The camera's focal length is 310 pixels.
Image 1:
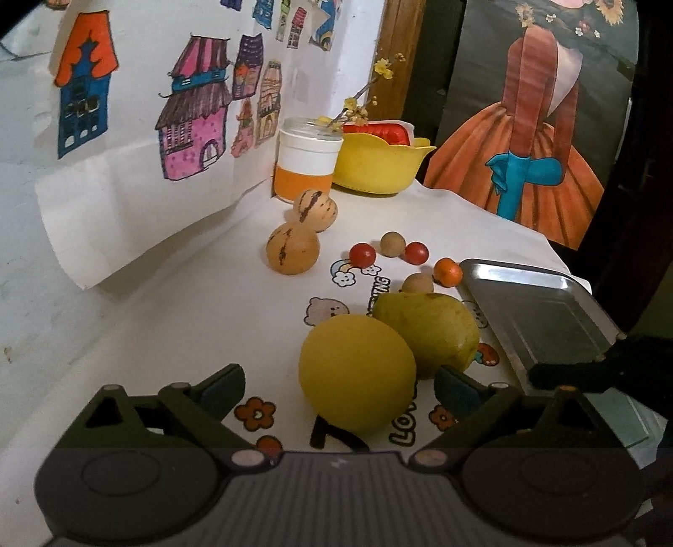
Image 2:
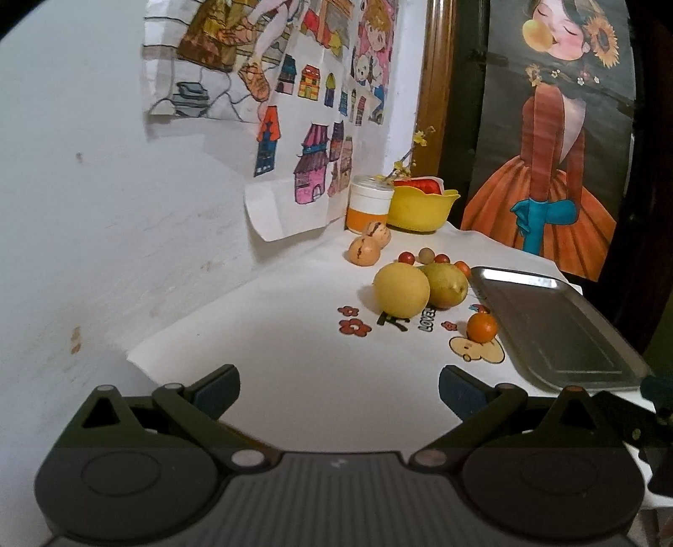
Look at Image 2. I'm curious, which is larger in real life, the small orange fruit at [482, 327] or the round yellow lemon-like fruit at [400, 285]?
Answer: The round yellow lemon-like fruit
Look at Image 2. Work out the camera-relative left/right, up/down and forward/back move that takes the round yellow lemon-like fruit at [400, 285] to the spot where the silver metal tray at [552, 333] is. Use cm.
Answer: 20.8 cm right, 5.8 cm down and 2.4 cm forward
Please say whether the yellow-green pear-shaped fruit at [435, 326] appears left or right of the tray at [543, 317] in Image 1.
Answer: Left
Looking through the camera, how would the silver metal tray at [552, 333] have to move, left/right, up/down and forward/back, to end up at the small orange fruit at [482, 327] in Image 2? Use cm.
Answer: 12.5 cm left, 1.7 cm up and 3.6 cm back
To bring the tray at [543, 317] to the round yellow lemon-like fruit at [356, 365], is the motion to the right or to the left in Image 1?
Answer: Left
